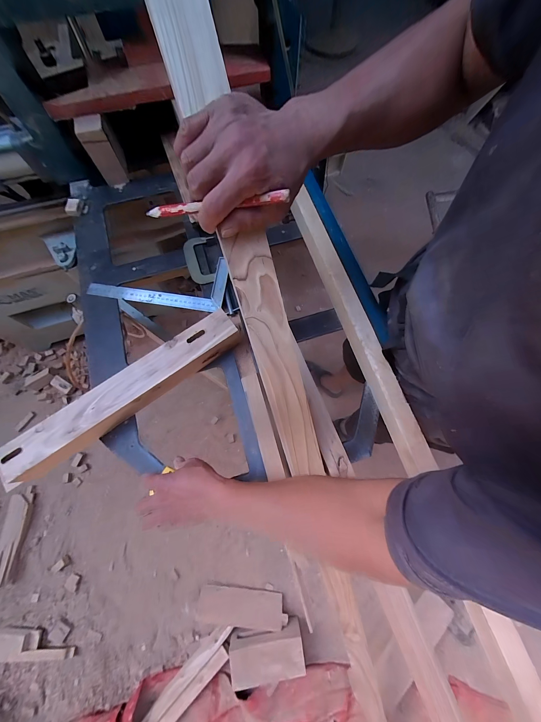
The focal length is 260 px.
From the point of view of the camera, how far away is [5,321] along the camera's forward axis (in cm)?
106.9

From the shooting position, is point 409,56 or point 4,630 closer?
point 409,56

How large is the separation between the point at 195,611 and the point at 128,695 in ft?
1.36

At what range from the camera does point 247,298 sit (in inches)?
11.99

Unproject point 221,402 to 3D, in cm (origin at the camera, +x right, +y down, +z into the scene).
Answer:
(-24.8, 21.0, 130.8)

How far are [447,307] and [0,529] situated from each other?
5.844 ft

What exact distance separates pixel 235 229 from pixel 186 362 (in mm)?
265

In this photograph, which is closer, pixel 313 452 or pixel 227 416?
pixel 313 452

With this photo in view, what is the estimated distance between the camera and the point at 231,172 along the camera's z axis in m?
0.23

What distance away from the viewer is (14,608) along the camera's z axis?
1043 mm

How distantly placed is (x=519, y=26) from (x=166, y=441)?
58.12 inches

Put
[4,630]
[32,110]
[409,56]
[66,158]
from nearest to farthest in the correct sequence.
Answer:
[409,56] < [32,110] < [66,158] < [4,630]

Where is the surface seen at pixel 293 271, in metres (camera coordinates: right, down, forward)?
(0.130, -0.503, 1.452)

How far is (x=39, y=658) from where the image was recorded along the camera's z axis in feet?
3.29

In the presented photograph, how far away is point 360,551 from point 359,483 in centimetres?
6.1

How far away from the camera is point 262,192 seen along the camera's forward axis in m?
0.24

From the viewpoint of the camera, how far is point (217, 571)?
1117 mm

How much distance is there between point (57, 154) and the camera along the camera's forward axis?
23.34 inches

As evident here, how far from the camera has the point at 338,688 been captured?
1.00 meters

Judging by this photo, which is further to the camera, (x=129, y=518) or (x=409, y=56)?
(x=129, y=518)

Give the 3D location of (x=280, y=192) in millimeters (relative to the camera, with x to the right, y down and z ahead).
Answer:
(9, -155, 238)

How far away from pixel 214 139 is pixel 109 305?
1.520 feet

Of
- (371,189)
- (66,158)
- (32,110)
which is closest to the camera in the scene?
(32,110)
